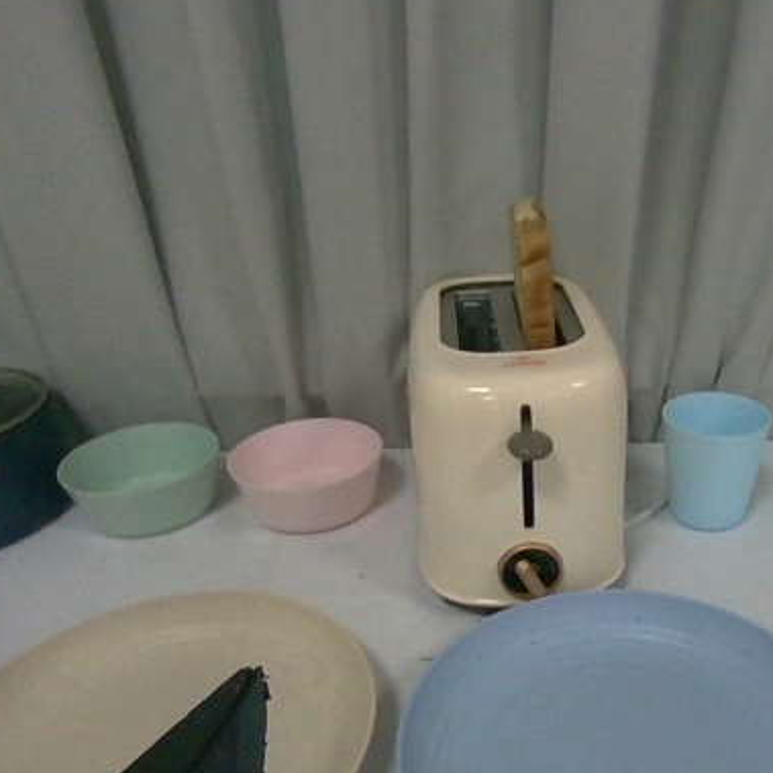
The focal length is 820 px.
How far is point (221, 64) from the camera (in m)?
0.541
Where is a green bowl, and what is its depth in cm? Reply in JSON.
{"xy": [119, 466], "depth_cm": 66.7}
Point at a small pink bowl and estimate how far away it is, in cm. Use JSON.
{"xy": [286, 466], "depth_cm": 67.4}
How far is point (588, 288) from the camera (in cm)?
62.6
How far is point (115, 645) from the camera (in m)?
0.485
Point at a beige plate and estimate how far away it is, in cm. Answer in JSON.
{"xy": [56, 725], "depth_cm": 43.7}
